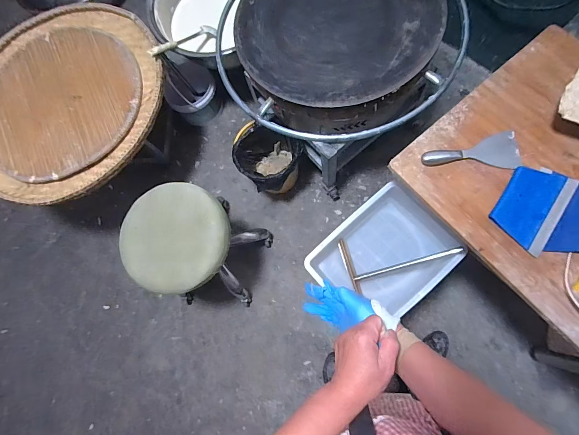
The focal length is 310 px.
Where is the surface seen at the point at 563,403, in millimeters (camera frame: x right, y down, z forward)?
(915, 621, 1051)

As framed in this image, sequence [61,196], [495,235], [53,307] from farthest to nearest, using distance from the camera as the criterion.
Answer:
[53,307], [61,196], [495,235]

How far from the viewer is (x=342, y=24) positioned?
0.88 m

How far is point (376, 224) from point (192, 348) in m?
0.90

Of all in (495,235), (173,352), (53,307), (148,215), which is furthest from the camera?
(53,307)

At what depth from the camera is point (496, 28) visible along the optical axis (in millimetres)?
1247

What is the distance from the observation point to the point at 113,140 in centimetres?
107.4

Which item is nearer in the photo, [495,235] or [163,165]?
[495,235]

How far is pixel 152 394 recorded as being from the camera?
4.175 ft

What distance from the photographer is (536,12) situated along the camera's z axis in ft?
3.60

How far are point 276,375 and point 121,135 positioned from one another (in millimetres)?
1055

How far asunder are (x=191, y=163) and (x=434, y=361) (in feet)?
4.30

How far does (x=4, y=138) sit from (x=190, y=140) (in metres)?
0.65

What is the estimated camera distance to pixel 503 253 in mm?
691

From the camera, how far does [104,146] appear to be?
106.8 centimetres

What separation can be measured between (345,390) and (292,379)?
0.96m

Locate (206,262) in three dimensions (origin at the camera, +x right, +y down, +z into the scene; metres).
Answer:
(-0.235, 0.127, 0.884)

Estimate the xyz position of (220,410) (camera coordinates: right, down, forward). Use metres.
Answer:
(-0.269, 0.745, 1.219)

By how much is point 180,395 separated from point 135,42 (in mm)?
1362

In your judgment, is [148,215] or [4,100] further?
[4,100]

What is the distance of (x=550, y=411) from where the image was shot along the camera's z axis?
106.2 cm

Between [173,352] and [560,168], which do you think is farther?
[173,352]

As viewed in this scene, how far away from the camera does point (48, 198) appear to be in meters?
1.04
